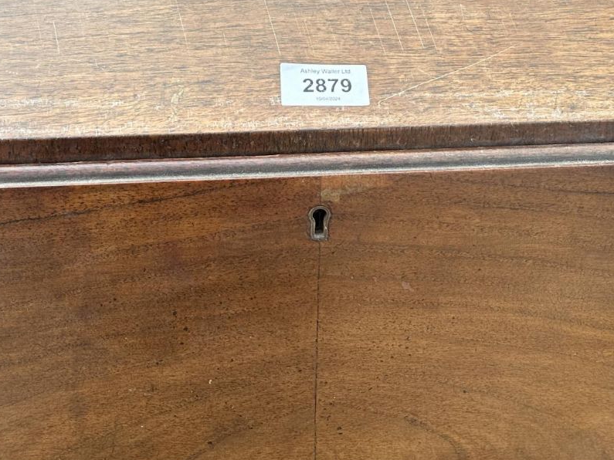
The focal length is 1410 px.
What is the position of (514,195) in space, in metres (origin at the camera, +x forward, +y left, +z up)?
(0.79, -0.12, 0.02)

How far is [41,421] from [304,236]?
20cm

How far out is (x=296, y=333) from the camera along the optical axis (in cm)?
83

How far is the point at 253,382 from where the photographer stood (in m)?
0.85

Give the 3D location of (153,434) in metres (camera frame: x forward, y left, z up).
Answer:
(0.86, 0.09, -0.12)

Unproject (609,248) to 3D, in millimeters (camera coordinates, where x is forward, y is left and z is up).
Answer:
(820, -175, -11)

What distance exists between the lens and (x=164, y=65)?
30.9 inches

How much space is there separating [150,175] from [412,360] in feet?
0.68

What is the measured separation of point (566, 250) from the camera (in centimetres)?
82

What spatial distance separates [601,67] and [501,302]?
149 mm

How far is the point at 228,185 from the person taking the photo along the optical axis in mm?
762

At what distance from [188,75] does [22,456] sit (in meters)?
0.26

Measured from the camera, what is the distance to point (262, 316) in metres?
0.82

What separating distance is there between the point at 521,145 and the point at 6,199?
28 centimetres

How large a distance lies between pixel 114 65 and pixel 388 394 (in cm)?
26

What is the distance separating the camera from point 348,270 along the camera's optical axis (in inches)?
31.9

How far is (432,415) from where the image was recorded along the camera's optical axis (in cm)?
88

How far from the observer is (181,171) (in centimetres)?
76
